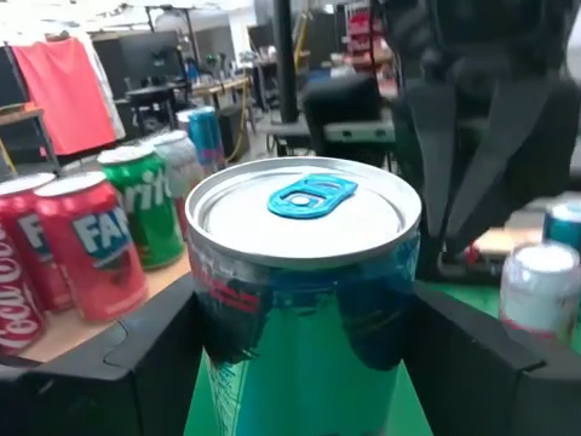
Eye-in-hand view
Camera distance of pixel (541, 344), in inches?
2.7 in

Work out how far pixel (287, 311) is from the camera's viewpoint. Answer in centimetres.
6.9 cm

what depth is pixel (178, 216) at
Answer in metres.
0.441 m

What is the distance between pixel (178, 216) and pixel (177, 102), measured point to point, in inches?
158.5 in

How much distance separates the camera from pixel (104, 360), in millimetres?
58 mm

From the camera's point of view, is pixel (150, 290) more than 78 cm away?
no

